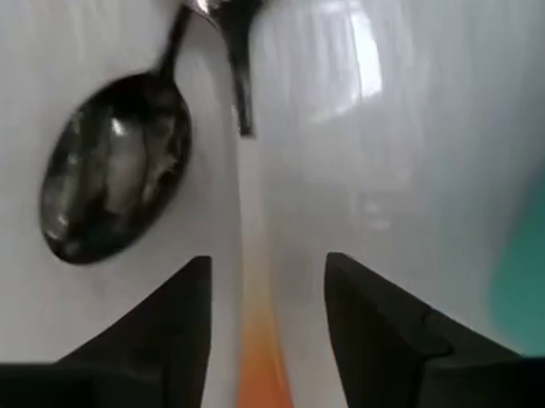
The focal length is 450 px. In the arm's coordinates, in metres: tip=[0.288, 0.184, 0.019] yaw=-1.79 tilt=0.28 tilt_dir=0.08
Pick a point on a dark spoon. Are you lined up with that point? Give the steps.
Dark spoon: pixel (114, 169)
Spot straight below the gripper: (266, 259)
Error right in the image ~ -0.040 m
Error up in the image ~ 0.026 m
Image right, in the arm's axes = (cos(yaw), sin(yaw)) = (cos(-1.79), sin(-1.79)) = (-0.217, -0.976)
Image up, in the arm's axes = (-sin(yaw), cos(yaw)) = (0.976, -0.217)
Move = error right * image right + error up * image up = -0.040 * (-0.217, -0.976) + 0.026 * (0.976, -0.217) = (0.034, 0.033) m
Goal = tip + move = (0.288, 0.184) + (0.034, 0.033) = (0.322, 0.217) m
Distance to move = sqrt(0.034**2 + 0.033**2) = 0.047 m
Lined up (within 0.02 m)? 0.047 >= 0.02, so no
